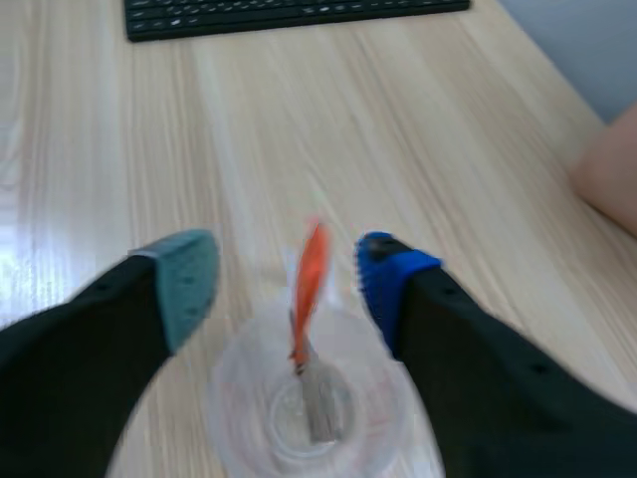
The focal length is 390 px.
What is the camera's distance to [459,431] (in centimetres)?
8.9

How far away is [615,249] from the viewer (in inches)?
13.09

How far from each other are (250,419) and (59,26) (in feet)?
1.54

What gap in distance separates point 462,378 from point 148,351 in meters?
0.08

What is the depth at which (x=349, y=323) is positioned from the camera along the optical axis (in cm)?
20.3

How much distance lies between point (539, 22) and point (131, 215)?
640 millimetres

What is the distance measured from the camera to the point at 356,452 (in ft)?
0.81

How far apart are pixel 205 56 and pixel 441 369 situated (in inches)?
16.90

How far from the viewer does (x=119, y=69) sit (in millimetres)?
404

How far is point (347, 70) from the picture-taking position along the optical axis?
425mm

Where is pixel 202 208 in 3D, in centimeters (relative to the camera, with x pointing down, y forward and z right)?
(-2.4, 32.9, -10.3)

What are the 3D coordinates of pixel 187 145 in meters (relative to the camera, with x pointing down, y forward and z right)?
(-0.085, 0.360, -0.127)

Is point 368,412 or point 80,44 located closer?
point 368,412

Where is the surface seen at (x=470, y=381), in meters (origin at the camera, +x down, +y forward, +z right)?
(0.031, 0.084, 0.032)

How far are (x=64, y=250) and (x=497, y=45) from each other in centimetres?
50.3

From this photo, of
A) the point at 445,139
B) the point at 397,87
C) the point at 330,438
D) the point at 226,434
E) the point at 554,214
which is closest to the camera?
the point at 226,434

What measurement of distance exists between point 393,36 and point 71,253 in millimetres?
408

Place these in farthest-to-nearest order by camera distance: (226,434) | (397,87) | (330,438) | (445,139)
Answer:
(397,87) → (445,139) → (330,438) → (226,434)

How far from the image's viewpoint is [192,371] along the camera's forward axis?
26.5 centimetres

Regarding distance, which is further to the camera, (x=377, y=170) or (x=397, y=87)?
(x=397, y=87)

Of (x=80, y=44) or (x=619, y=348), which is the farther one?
(x=80, y=44)

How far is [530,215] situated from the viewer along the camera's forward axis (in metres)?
0.34

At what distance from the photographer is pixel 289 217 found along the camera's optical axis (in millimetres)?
330
